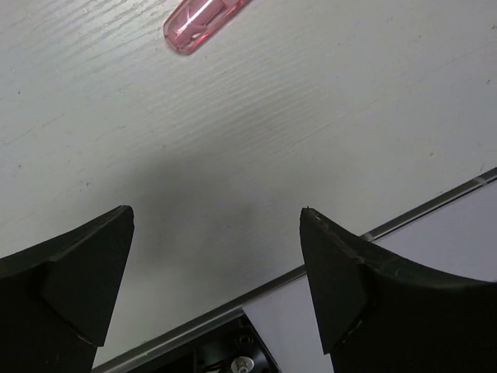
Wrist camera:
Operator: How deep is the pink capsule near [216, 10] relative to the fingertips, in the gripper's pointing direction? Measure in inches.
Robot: 4.1 in or so.
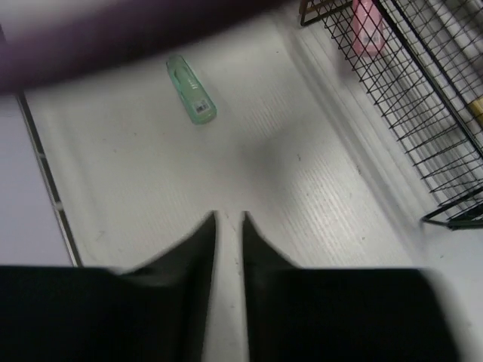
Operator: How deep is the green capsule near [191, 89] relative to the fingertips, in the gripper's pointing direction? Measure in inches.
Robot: 7.7 in or so.
